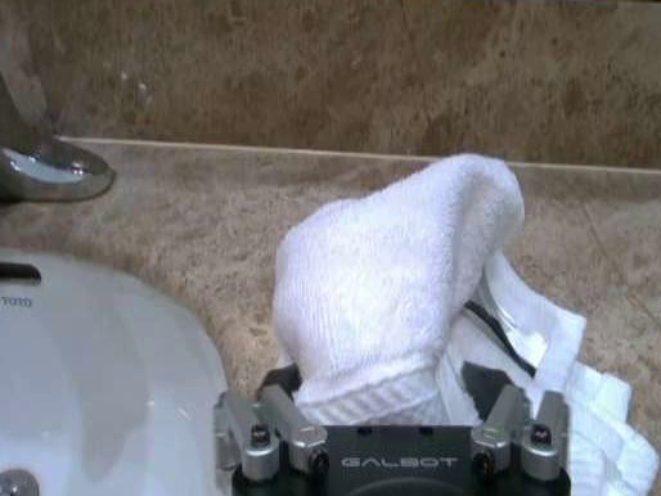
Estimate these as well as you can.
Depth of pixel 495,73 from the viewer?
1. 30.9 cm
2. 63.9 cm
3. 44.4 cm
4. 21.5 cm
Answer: 1
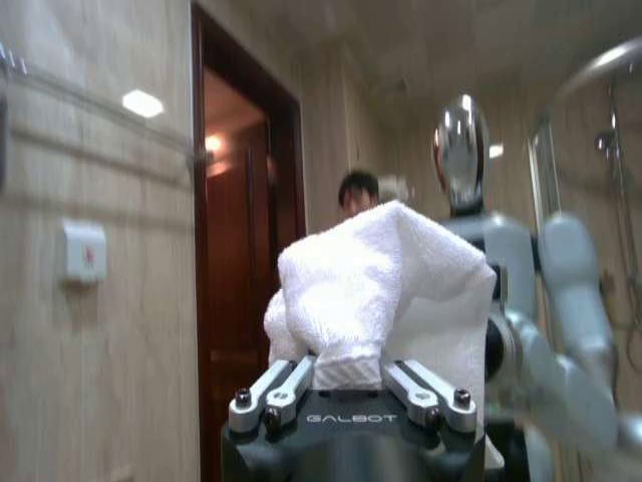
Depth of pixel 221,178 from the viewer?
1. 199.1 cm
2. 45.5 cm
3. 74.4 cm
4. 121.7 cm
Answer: 1
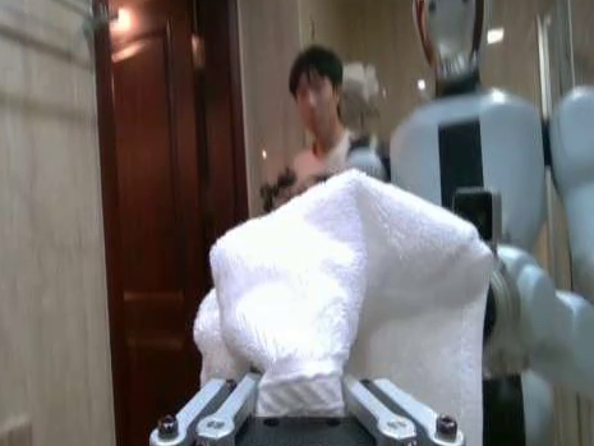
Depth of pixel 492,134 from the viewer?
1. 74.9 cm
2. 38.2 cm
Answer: 1
